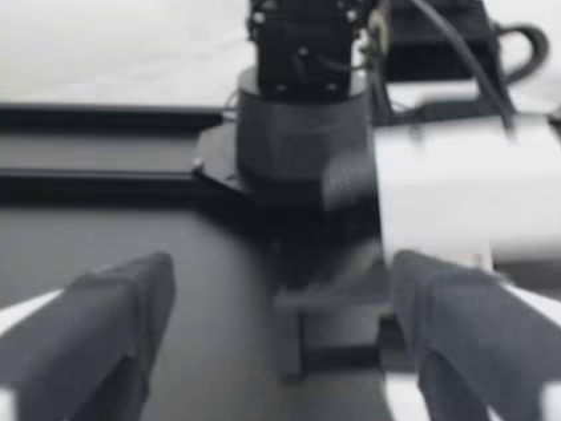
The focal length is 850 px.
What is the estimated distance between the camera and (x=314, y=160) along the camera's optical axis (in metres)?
0.727

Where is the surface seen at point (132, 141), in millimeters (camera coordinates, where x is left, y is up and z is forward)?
(149, 70, 858)

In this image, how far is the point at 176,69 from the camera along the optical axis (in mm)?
1034

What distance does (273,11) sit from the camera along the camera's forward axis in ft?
2.188

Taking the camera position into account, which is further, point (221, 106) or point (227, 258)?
point (221, 106)

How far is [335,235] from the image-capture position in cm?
69.4

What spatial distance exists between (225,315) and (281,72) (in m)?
0.220

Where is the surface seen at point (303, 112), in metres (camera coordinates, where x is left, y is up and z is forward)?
(-0.019, 0.082, 0.707)

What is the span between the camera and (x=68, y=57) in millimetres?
985

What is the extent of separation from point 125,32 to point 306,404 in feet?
2.010

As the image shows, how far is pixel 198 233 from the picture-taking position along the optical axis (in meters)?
0.695

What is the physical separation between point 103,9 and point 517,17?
463 millimetres

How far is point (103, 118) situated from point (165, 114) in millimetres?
65

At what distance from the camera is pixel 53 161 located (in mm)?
817

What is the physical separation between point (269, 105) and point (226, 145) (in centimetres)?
10.7

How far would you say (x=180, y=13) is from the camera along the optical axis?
1005 mm

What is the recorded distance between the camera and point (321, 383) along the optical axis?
529 millimetres

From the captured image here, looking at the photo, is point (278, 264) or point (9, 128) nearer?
point (278, 264)

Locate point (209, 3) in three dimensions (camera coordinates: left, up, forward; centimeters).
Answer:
(8.4, 24.5, 100.9)

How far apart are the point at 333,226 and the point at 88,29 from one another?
1.439 feet

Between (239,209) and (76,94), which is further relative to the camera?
(76,94)
